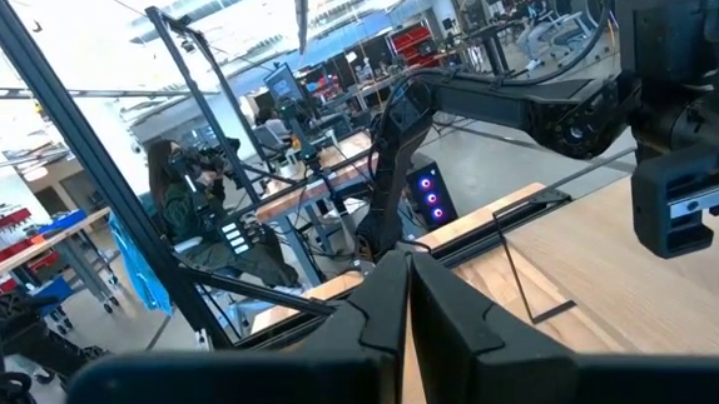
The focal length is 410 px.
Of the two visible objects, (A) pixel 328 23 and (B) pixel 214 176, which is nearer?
(B) pixel 214 176

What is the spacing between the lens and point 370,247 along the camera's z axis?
766mm

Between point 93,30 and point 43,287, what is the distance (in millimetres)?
2562

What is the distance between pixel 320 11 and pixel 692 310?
4.82 m

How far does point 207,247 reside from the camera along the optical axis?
2219 mm

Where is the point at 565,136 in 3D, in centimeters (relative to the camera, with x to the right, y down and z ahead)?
(18.7, -5.9, 36.2)

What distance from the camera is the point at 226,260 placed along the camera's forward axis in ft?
7.24

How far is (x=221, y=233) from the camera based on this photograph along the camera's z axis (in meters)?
2.10

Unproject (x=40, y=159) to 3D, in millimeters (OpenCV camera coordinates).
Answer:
(-3563, -477, 4636)

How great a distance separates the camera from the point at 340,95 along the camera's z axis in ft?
15.59

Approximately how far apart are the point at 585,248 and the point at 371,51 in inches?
182.86

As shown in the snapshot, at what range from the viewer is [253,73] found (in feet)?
14.89

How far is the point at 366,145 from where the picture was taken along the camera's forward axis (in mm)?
2283

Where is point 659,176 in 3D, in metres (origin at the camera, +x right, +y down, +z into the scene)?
(0.167, -0.014, 0.219)

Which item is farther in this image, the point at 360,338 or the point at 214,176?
the point at 214,176

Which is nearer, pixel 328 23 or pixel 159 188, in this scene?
pixel 159 188

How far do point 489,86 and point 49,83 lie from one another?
0.65 m

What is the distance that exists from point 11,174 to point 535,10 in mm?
6147

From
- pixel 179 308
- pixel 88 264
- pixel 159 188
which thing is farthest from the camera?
pixel 88 264

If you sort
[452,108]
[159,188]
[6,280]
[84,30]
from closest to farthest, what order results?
[452,108]
[159,188]
[6,280]
[84,30]

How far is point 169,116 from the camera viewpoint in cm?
455.6

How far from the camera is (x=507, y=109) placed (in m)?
0.41

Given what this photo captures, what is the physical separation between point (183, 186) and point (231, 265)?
0.49 metres
